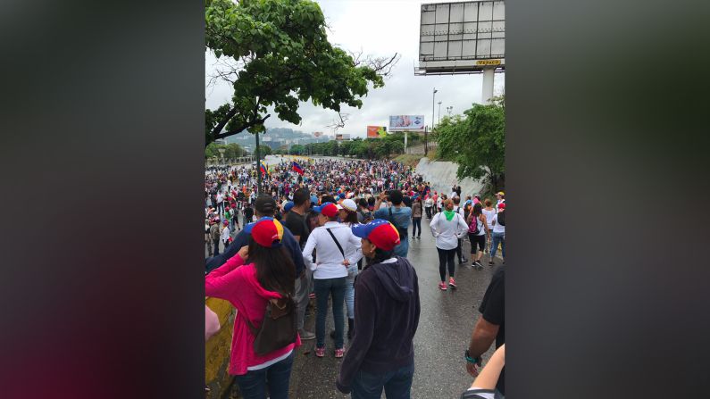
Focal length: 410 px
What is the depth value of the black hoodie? Approx. 2.3m
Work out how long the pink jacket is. Approx. 0.6m
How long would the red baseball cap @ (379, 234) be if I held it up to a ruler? Approx. 0.3m
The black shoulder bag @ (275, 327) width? Approx. 0.3m
